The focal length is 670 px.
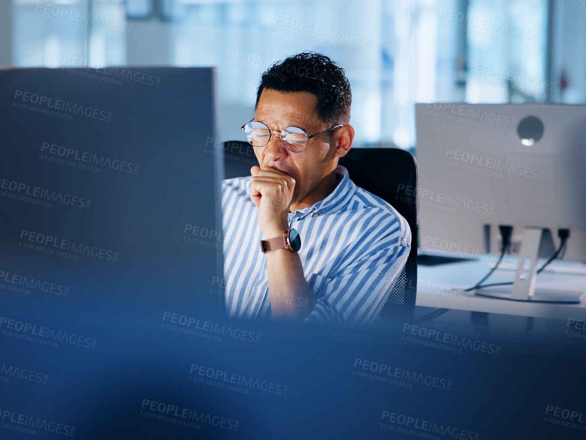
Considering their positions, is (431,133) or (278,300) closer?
(278,300)

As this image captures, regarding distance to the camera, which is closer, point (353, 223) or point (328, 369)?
point (328, 369)

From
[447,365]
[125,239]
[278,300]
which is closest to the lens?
[447,365]

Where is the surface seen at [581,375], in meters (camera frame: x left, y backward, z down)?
(-0.30, -0.71, 0.16)

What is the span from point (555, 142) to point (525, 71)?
3953 mm

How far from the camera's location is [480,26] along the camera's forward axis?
5.46 meters

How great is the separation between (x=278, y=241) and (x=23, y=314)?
0.70 meters

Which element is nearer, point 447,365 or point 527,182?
point 447,365

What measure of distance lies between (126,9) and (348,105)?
10.5ft

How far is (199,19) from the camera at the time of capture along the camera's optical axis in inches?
179

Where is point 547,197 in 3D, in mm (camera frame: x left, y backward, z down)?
(-715, -1908, -63)

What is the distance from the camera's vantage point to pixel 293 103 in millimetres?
1519

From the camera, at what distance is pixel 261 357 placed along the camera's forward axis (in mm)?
727

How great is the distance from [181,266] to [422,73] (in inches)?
190

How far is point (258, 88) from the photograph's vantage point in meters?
1.60

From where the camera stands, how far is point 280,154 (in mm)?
1505

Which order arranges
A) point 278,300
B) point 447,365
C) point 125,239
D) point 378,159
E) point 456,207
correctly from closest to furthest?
point 447,365, point 125,239, point 278,300, point 378,159, point 456,207

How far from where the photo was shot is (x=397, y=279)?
1661mm

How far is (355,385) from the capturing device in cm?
72

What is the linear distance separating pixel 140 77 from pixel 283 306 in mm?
720

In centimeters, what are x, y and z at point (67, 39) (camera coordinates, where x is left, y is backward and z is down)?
(147, -437, -118)

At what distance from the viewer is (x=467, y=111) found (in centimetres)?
193

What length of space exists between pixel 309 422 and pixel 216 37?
4158 mm
